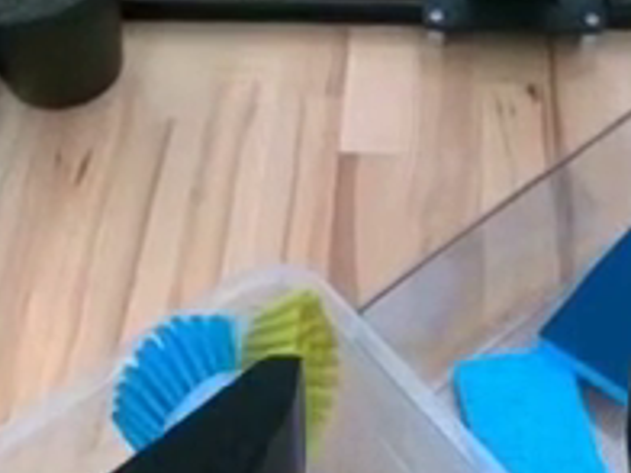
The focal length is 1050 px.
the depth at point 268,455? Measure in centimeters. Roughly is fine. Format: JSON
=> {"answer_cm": 8}
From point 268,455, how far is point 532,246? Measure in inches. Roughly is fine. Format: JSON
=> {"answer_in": 22}
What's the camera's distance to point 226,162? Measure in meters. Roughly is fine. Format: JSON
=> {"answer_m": 0.68}
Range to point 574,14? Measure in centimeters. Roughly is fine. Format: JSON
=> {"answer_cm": 70}
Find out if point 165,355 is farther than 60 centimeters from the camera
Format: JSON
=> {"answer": false}
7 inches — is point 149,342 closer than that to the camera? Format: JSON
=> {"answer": false}
